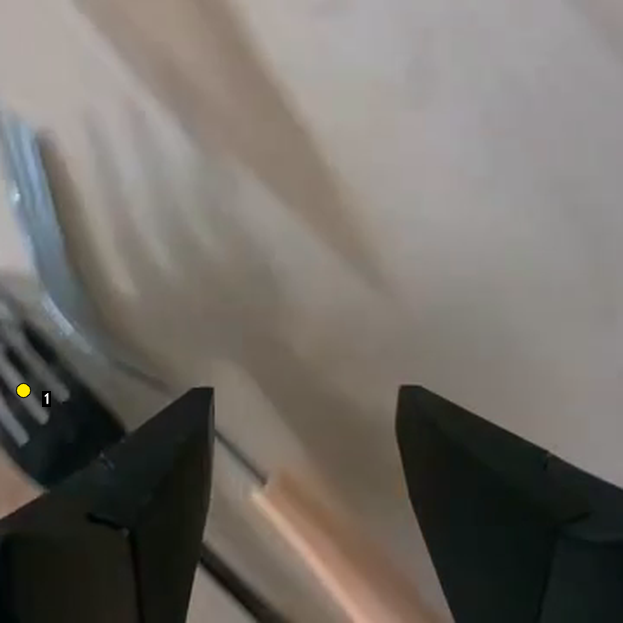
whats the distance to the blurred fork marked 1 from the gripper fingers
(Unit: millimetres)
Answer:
68
